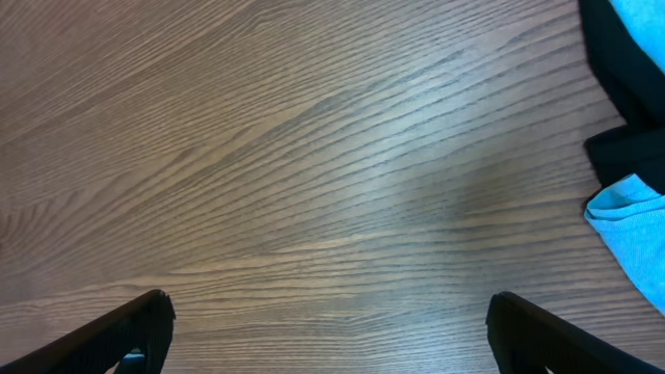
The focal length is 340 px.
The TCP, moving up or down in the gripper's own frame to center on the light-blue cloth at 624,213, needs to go 3.0 cm down.
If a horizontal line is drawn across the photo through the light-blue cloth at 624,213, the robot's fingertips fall below it.
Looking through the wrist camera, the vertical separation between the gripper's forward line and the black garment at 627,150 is 0.7 cm up.
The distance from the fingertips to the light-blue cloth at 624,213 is 21.4 cm.
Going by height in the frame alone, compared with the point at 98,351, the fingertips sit higher.
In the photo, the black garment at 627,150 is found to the right of the gripper.
